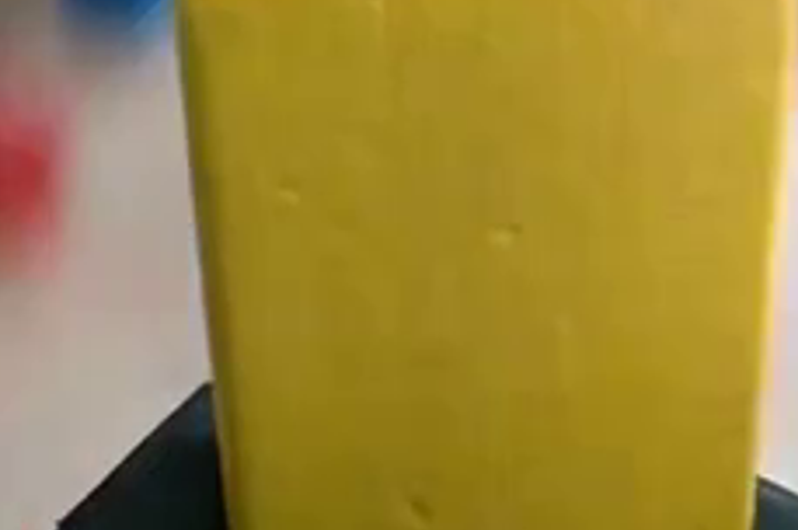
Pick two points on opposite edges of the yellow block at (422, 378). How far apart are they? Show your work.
Real size: about 2.9 cm
Opposite edges: (214, 378), (764, 378)
Size in pixels = 764 - 214 = 550 px
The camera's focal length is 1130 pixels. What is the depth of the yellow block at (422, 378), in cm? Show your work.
Depth = focal length * real size / size in pixels = 1130 * 2.9 / 550 = 6.0 cm
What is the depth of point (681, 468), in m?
0.061
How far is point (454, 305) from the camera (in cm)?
5.7
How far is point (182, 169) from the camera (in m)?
0.298
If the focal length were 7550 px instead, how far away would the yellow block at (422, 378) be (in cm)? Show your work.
Depth = focal length * real size / size in pixels = 7550 * 2.9 / 550 = 39.8 cm
